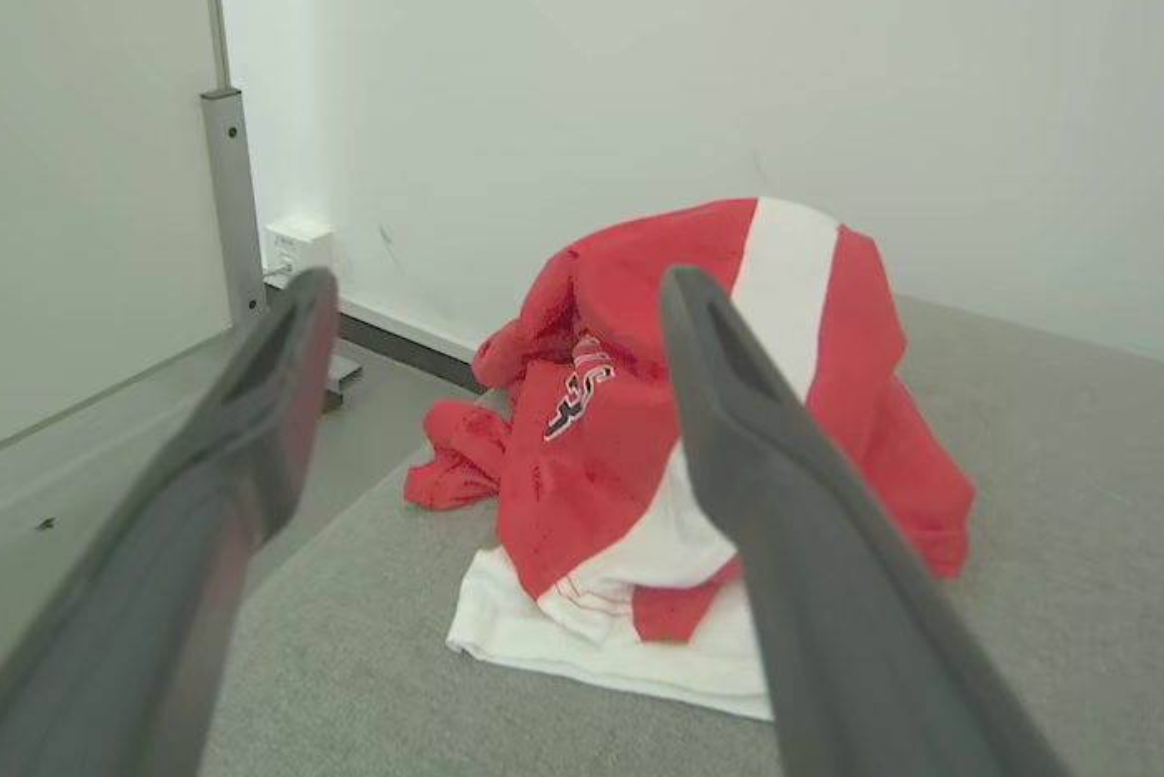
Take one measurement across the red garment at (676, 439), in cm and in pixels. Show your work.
True span ≈ 14.9 cm
Edge pixels: (624, 223), (714, 595)
Span in pixels = sqrt((714 - 624)^2 + (595 - 223)^2) = 383 px
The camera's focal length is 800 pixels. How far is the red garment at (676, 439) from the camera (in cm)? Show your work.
Depth = focal length * true span / span in pixels = 800 * 14.9 / 383 = 31.1 cm
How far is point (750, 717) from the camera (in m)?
0.25
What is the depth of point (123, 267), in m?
0.84
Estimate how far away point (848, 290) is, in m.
0.31
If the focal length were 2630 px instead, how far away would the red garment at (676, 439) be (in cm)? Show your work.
Depth = focal length * true span / span in pixels = 2630 * 14.9 / 383 = 102.3 cm
